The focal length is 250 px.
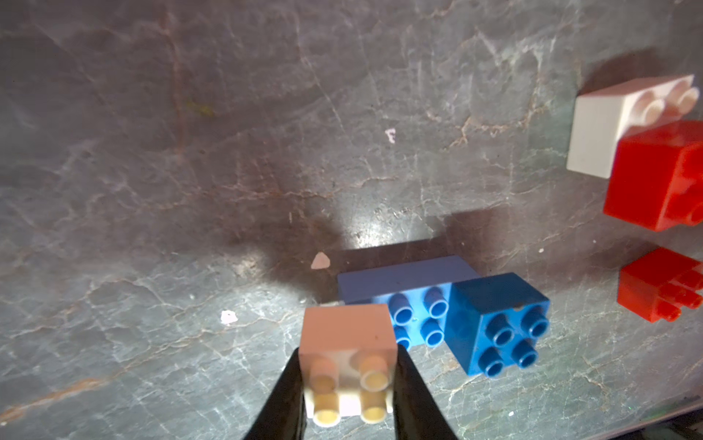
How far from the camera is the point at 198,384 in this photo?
123 mm

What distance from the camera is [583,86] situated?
110 millimetres

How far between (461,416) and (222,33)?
25.7cm

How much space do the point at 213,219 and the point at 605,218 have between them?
8.19 inches

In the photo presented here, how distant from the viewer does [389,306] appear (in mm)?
104

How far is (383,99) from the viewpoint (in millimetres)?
94

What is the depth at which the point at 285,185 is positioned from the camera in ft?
0.32

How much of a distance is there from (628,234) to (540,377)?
0.12 meters

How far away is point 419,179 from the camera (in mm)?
109

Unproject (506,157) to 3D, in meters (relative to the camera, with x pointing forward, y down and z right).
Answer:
(0.114, -0.027, 0.073)

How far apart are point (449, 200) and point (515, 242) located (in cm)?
5.2

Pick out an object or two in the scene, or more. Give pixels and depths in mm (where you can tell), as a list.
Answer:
- red brick (657, 178)
- blue bar (415, 305): 109 mm
- small blue brick (497, 323): 94 mm
- white brick (345, 338): 84 mm

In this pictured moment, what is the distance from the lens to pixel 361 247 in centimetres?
11.5

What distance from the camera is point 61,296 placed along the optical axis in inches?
3.72

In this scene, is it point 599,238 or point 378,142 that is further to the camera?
point 599,238

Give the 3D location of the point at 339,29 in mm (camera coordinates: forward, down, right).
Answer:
(83, -59, -3)

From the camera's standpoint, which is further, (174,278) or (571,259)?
(571,259)

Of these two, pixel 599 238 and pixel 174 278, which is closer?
pixel 174 278
